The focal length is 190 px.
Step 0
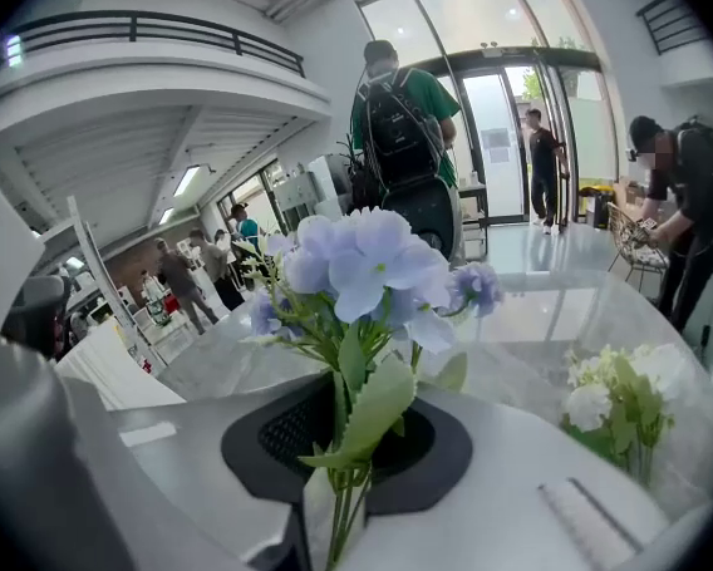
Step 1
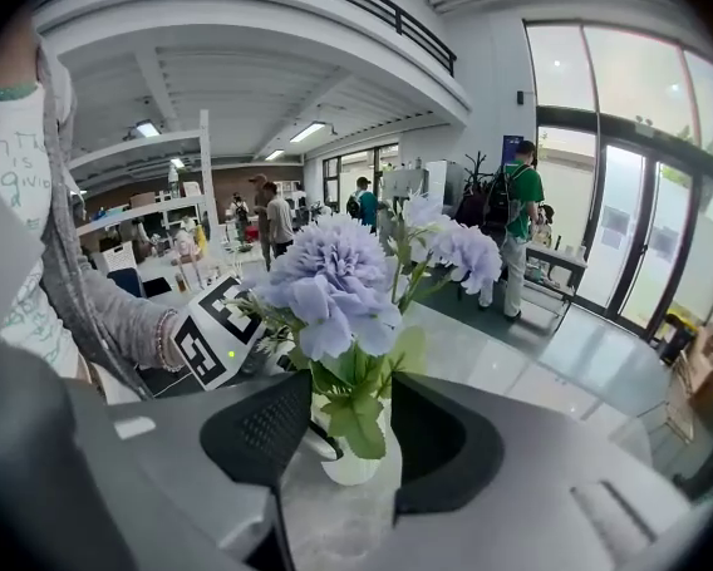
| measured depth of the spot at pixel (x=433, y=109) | 1.89 metres. |
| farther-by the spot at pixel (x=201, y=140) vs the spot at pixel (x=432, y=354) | 0.30 metres. |
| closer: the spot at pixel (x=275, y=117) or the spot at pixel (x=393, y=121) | The spot at pixel (x=275, y=117). |
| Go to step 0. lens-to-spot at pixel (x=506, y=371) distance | 0.21 metres. |
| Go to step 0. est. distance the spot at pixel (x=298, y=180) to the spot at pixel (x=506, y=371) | 3.41 metres. |
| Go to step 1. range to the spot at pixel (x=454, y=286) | 2.37 metres. |
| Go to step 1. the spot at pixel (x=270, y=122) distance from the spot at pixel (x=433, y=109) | 2.82 metres. |
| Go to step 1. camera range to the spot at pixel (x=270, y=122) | 2.64 metres. |
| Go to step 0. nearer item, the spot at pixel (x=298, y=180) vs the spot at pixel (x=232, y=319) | The spot at pixel (x=232, y=319). |
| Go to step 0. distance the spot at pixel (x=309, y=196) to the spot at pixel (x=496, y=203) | 3.01 metres. |
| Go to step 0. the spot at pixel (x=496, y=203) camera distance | 2.42 metres. |
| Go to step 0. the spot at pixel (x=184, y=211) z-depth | 4.15 metres. |
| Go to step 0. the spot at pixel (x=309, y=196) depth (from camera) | 2.90 metres. |
